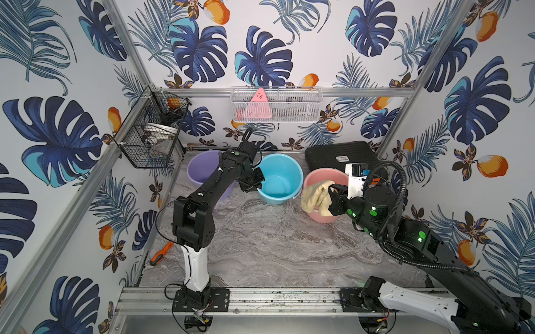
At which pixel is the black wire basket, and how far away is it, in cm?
(146, 138), 85.5 cm
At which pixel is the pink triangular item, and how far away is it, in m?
(258, 110), 0.890 m
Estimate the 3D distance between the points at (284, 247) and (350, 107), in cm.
74.6
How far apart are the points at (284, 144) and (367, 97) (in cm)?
49.0
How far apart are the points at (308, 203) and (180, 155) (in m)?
0.893
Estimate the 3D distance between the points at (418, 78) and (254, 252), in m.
1.034
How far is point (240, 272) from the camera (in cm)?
82.8
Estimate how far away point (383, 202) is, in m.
0.420
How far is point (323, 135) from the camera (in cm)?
118.3
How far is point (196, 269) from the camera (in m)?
0.591
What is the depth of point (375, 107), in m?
1.026
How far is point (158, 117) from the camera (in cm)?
95.8
